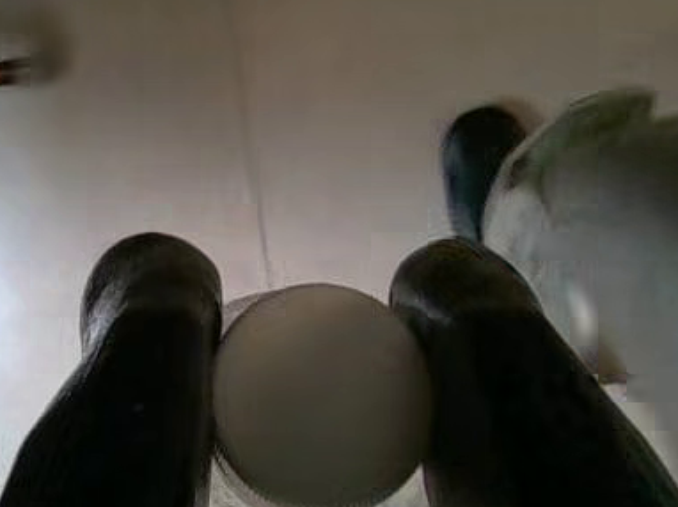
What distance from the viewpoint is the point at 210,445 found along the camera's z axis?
74 millimetres

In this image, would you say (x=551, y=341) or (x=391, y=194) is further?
(x=391, y=194)

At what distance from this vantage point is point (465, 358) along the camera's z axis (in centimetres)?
7.6

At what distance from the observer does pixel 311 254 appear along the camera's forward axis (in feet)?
2.111

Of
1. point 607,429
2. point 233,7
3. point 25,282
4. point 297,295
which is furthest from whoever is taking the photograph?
point 25,282

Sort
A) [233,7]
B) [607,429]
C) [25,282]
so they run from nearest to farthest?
1. [607,429]
2. [233,7]
3. [25,282]

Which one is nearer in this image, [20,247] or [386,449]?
[386,449]

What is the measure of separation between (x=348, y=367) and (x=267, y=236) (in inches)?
22.26

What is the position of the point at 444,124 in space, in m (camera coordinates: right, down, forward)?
(0.084, -0.105, 0.599)

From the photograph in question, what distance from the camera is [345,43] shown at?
0.585 meters

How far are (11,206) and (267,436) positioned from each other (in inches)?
25.56

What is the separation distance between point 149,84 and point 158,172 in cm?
7.8

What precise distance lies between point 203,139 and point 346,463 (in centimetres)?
56.6

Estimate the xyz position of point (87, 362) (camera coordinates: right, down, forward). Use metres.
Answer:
(-0.025, 0.011, 0.070)

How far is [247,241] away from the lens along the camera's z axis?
64.5 cm

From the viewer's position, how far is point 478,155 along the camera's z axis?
1.889ft

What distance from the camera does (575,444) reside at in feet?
0.214

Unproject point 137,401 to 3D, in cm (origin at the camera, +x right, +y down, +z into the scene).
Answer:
(-1.8, 1.3, 6.3)

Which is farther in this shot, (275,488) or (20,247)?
(20,247)

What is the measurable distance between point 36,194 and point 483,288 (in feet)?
2.093

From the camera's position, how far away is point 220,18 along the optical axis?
58.5cm

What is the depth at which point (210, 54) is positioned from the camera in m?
0.595

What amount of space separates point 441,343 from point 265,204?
55.9cm
